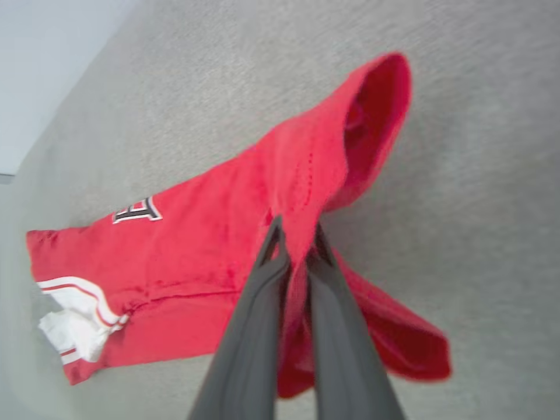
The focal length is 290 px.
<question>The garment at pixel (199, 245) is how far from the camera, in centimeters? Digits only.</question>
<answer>22</answer>
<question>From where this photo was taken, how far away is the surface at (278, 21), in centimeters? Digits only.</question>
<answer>20</answer>
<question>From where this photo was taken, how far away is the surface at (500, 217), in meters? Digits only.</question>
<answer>0.13</answer>
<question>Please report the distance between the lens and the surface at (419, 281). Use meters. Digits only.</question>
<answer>0.15</answer>
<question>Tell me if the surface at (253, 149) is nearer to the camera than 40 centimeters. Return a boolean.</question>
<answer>true</answer>
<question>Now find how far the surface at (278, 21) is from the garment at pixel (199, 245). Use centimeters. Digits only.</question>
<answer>17</answer>
